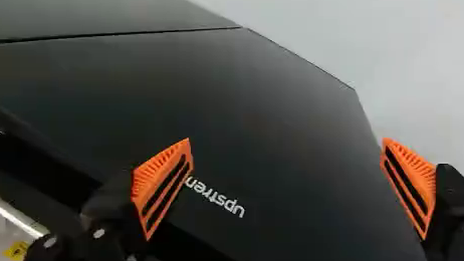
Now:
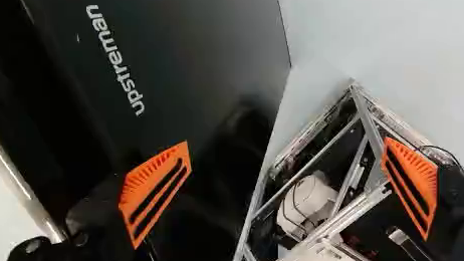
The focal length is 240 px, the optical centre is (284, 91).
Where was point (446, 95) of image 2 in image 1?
[458, 140]
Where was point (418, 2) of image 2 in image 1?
[403, 61]
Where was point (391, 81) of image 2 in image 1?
[398, 135]
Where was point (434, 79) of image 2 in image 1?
[441, 127]
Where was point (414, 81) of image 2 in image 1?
[421, 132]
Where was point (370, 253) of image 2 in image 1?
out of view
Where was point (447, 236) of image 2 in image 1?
on the gripper
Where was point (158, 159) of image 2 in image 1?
on the gripper
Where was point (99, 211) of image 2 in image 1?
on the gripper
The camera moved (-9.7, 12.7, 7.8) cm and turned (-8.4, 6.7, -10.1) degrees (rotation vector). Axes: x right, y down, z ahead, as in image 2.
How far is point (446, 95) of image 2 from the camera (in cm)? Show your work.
Same point in image 1: (458, 140)
Lens distortion: small
Without the rotation = (458, 140) rotated by (8.4, -6.7, 10.1) degrees = (408, 127)
Disparity in x = 408 - 446 = -38 px
Pixels from centre = 408 - 284 = 124 px
Depth = (focal length * move right - pixels from centre * move ahead) / disparity = (240 * (-9.7) - 124 * 7.8) / (-38) = (-2328 - 967.2) / (-38) = -3295.2 / (-38) = 86.7 cm
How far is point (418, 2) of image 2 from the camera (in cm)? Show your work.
Same point in image 1: (403, 61)
Lens distortion: small
Without the rotation = (403, 61) rotated by (8.4, -6.7, 10.1) degrees = (378, 46)
Disparity in y = 46 - 2 = 44 px
Pixels from centre = 46 - 91 = -45 px
Depth = (focal length * move down - pixels from centre * move ahead) / disparity = (240 * 12.7 - (-45) * 7.8) / 44 = (3048 - (-351)) / 44 = 3399 / 44 = 77.2 cm
